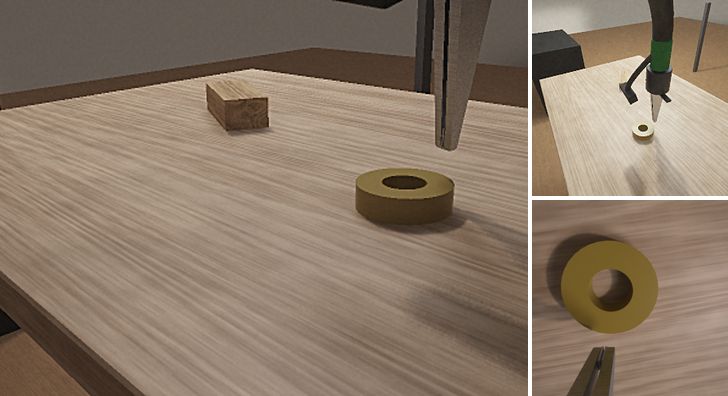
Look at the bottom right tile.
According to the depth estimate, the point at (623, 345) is 167 millimeters from the camera.
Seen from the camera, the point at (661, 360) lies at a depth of 174 millimeters.
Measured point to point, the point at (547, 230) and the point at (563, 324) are 75 millimeters apart.
